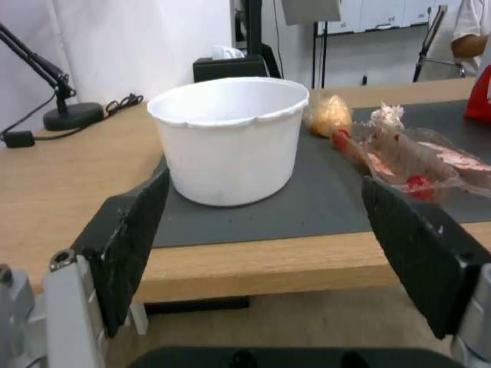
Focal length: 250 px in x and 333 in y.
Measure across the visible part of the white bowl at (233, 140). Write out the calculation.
True size ≈ 18.1 cm
Edge pixels: (164, 152), (299, 130)
Apparent size = √((299 − 164)² + (152 − 130)²) = 137 px
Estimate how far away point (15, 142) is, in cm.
56.1
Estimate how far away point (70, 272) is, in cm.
7.0
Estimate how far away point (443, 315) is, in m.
0.08
